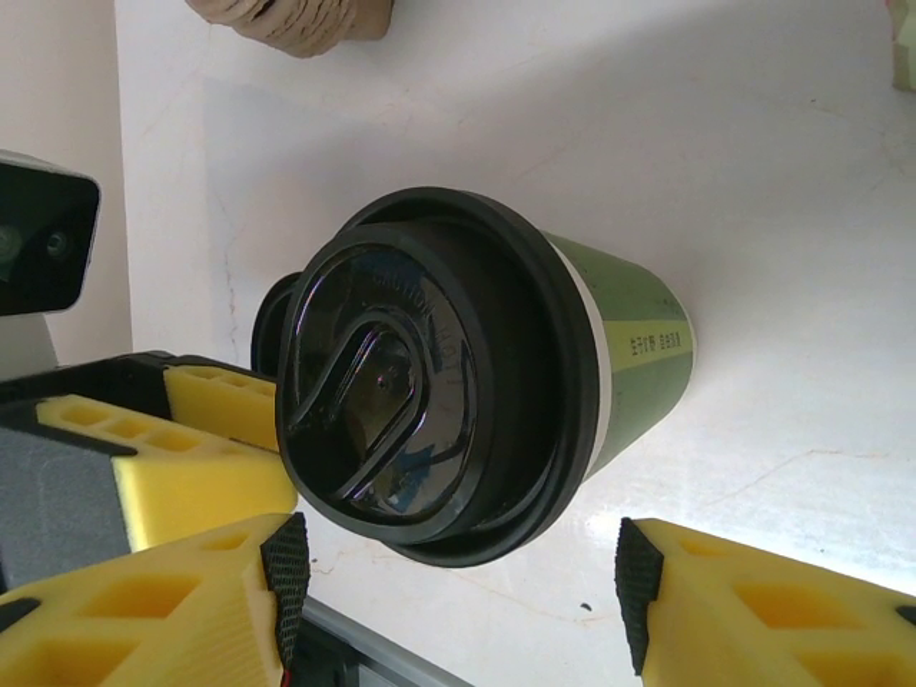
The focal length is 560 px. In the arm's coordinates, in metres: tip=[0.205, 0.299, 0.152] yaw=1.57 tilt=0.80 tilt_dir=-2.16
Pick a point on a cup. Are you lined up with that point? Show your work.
Cup: pixel (473, 387)
Where the gripper would land, going straight down: (549, 503)
Offset right in the image ≈ -0.008 m
Offset up in the image ≈ 0.025 m
Image right, in the arm's axes = (cos(yaw), sin(yaw)) = (cos(1.57), sin(1.57)) = (0.001, 1.000)
Image up, in the arm's axes = (-sin(yaw), cos(yaw)) = (-1.000, 0.001)
Move = offset right × image right + offset up × image up = -0.008 × (0.001, 1.000) + 0.025 × (-1.000, 0.001) = (-0.025, -0.008) m
Target = tip + move = (0.205, 0.299) + (-0.025, -0.008) = (0.180, 0.291) m
Distance to move = √((-0.025)² + (-0.008)²) = 0.026 m
Lined up (within 0.02 m)? 0.026 ≥ 0.02, so no
